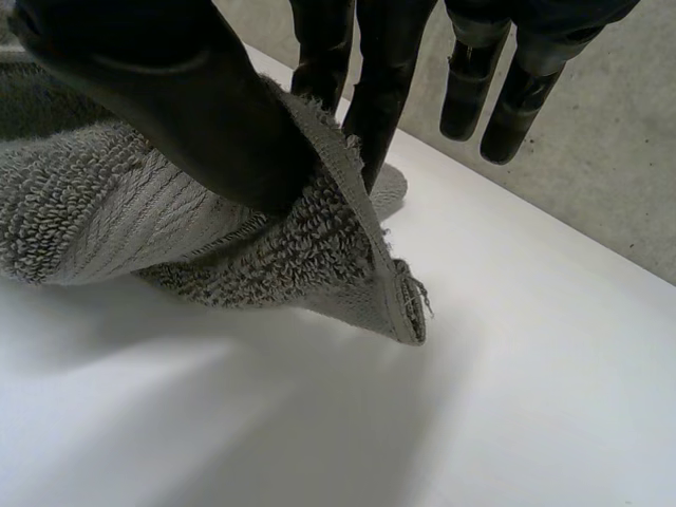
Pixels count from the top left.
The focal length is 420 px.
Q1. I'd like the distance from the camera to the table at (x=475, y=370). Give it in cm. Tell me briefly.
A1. The estimated depth of the table at (x=475, y=370) from the camera is 32.6 cm.

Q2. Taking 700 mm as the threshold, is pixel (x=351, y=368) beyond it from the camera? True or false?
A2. False.

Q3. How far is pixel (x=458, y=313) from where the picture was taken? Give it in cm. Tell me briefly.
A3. In camera coordinates, pixel (x=458, y=313) has a depth of 37.0 cm.

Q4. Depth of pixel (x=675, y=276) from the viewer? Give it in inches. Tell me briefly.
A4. From the lens, pixel (x=675, y=276) is about 21.1 in away.

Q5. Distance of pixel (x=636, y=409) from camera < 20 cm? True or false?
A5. False.

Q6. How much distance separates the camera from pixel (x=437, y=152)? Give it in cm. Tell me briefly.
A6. Along the camera's viewing axis, pixel (x=437, y=152) is 65.2 cm out.

